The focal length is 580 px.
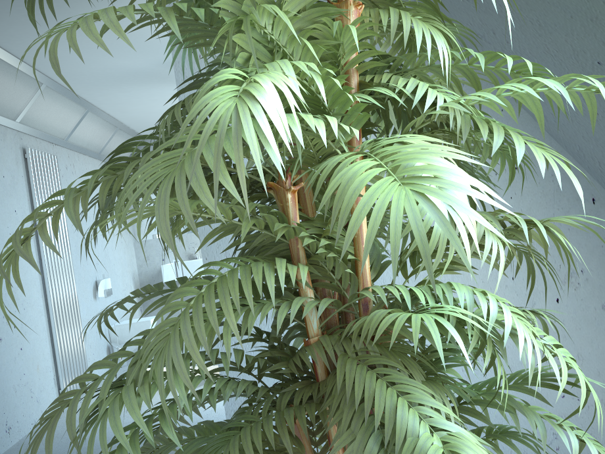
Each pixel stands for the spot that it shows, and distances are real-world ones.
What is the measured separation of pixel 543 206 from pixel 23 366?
6.27 ft

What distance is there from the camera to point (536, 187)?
81.2 inches

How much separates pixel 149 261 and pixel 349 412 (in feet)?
4.57

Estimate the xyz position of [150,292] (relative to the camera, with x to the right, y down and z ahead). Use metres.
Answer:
(-0.27, 0.12, 1.03)

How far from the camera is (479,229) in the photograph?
2.87 ft

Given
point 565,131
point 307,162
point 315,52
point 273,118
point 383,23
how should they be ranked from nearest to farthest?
point 273,118
point 315,52
point 383,23
point 307,162
point 565,131

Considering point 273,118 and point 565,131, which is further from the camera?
point 565,131

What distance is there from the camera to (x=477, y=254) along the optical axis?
97 cm

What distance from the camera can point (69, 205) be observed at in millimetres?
828

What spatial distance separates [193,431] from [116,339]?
112 centimetres

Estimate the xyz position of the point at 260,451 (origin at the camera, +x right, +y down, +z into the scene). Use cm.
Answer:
(-6, 30, 79)

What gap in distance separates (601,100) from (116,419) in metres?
1.54

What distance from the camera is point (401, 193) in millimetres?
529

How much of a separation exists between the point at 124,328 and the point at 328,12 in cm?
156

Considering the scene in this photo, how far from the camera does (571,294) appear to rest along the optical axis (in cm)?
207

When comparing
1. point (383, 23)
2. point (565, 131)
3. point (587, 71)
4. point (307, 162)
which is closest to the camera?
point (383, 23)

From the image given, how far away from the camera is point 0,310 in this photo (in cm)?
203

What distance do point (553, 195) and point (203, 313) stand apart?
1.58 metres

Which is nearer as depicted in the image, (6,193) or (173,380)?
(173,380)

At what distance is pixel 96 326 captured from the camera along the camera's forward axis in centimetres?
204

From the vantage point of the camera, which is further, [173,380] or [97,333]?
[97,333]

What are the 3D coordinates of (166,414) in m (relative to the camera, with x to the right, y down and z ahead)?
(-0.18, 0.24, 0.76)

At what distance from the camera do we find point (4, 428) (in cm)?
203
